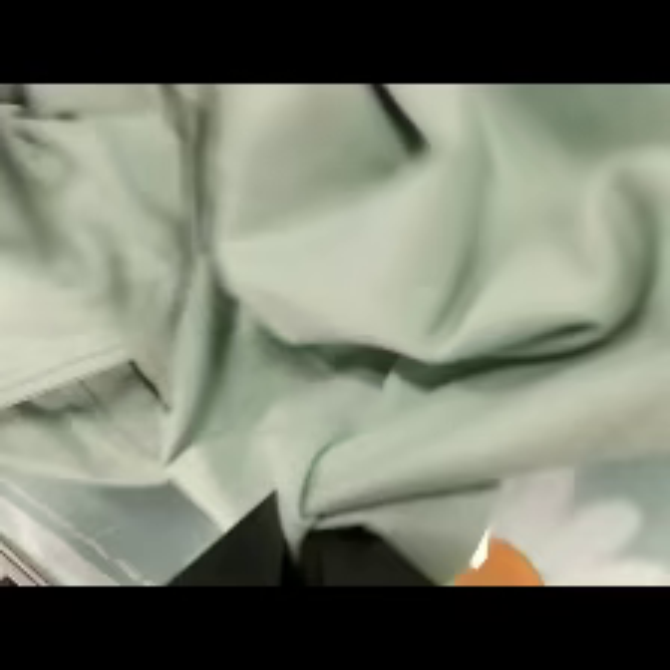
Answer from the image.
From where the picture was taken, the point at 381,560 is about 141mm away.
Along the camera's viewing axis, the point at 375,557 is 142mm out.
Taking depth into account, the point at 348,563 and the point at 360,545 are 7mm apart.
